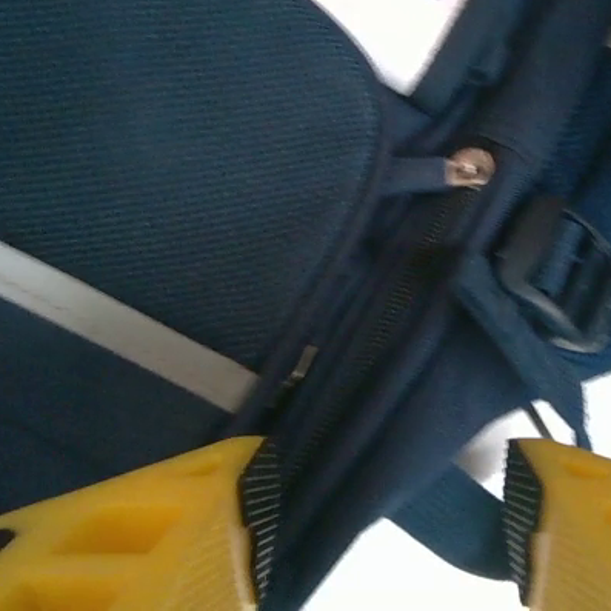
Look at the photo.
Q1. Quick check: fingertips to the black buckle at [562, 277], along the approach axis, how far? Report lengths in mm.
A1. 75 millimeters

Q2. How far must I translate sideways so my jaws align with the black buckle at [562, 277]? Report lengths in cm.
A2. right by 4.7 centimeters

